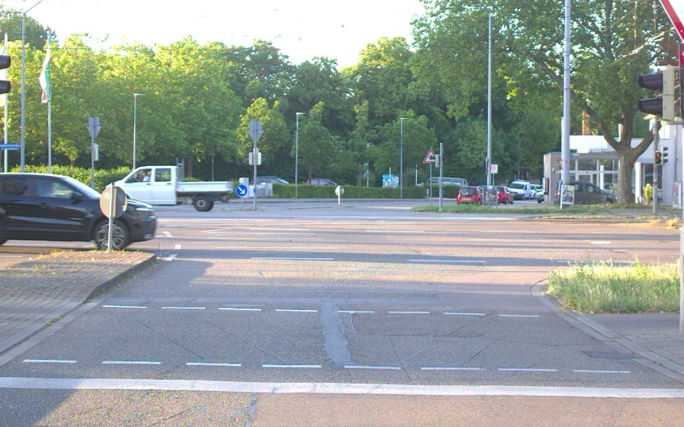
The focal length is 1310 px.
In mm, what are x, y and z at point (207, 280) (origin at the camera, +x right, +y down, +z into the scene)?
(-2040, 1002, 19873)

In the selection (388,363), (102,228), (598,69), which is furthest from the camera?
(598,69)

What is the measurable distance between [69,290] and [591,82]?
52.2 meters

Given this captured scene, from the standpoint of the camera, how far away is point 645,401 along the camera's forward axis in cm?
994

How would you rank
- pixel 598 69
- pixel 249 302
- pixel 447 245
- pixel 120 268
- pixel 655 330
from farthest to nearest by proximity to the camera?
pixel 598 69, pixel 447 245, pixel 120 268, pixel 249 302, pixel 655 330

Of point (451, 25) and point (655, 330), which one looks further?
point (451, 25)

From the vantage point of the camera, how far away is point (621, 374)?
11421 mm

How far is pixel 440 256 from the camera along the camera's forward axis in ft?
86.4

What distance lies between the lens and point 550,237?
3262 cm

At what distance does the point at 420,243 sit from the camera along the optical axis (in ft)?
98.0

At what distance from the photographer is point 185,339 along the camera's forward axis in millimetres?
13141

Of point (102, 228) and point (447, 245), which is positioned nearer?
point (102, 228)

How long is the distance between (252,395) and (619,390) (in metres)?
2.97

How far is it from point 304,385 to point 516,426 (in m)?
2.23

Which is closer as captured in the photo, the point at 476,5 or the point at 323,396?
the point at 323,396

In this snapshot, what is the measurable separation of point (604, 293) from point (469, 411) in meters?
8.38

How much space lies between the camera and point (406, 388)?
10376 mm

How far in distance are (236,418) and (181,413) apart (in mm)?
372

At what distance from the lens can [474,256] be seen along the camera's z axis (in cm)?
2646

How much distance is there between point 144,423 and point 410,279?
41.3 feet

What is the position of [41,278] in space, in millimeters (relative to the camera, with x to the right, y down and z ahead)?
(-4150, 891, 18179)

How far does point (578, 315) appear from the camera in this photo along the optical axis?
1657cm

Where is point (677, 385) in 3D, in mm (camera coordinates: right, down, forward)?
(2787, 1418, 10897)
